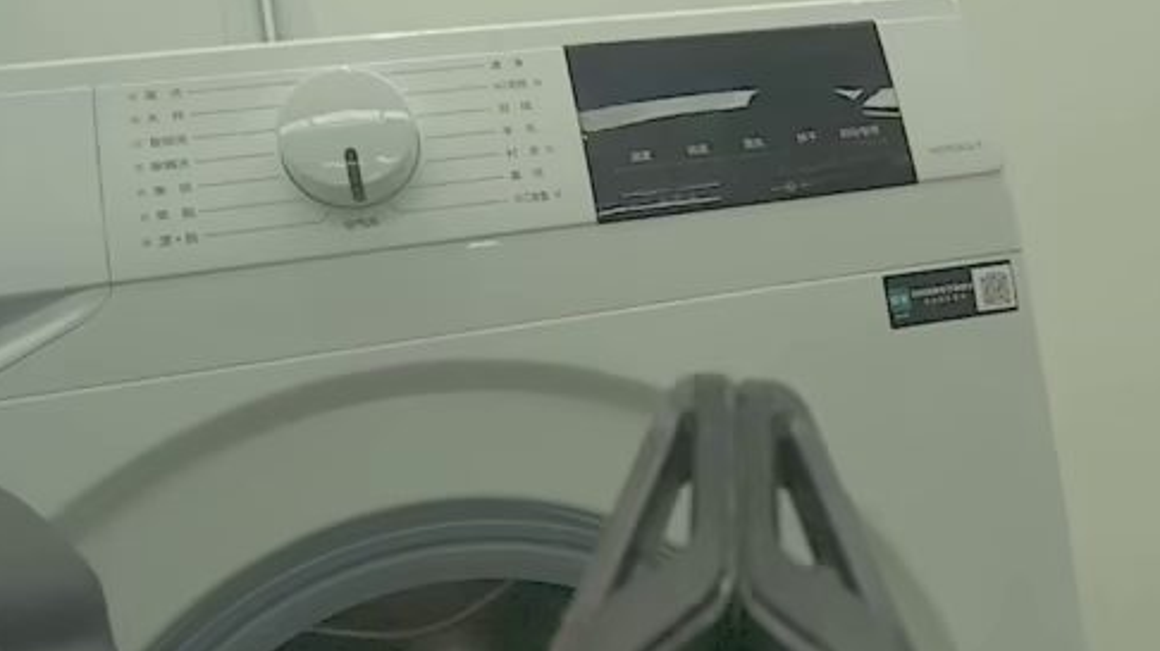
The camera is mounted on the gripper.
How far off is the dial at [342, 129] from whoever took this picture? Approx. 42.4 cm.
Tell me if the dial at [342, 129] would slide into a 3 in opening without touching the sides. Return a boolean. True
